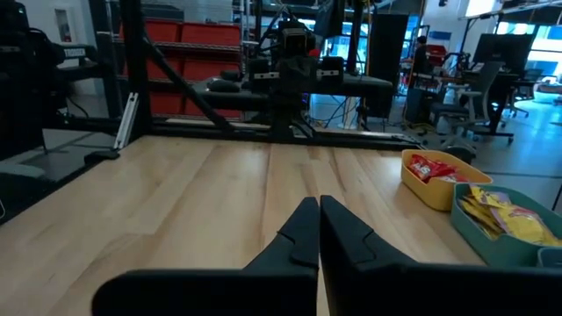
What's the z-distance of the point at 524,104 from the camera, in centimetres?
488
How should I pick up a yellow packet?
Pinch it gently, without crushing it.
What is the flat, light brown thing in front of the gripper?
It is a wooden tabletop.
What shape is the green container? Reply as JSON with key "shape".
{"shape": "rounded rectangle"}
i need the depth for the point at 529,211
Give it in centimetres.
37
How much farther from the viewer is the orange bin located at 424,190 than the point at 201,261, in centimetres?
16
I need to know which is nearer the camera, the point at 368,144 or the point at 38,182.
point at 38,182
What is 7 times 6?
It's 42.
